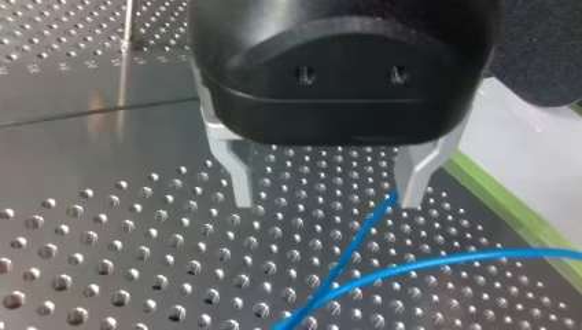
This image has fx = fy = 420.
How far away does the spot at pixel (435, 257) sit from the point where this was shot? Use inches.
I'd estimate 11.4 inches.

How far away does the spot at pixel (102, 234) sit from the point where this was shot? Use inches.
I'd estimate 9.0 inches.

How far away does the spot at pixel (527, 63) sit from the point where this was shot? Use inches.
I'd estimate 24.2 inches.

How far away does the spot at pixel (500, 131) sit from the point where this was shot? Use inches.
I'd estimate 20.0 inches.

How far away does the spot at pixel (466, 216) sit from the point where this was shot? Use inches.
I'd estimate 14.0 inches.

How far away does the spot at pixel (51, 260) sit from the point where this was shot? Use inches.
I'd estimate 8.2 inches.

